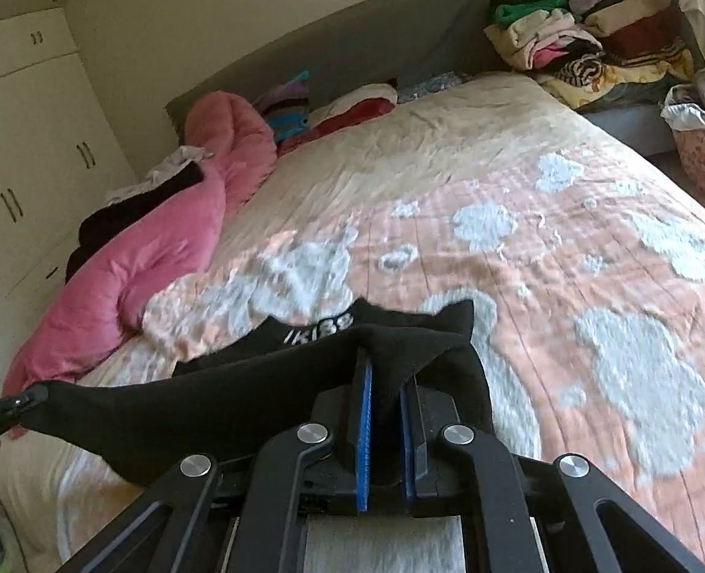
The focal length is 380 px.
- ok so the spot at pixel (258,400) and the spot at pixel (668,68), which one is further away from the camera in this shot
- the spot at pixel (668,68)
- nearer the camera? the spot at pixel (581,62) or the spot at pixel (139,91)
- the spot at pixel (581,62)
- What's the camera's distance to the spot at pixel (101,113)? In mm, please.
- about 2314 millimetres
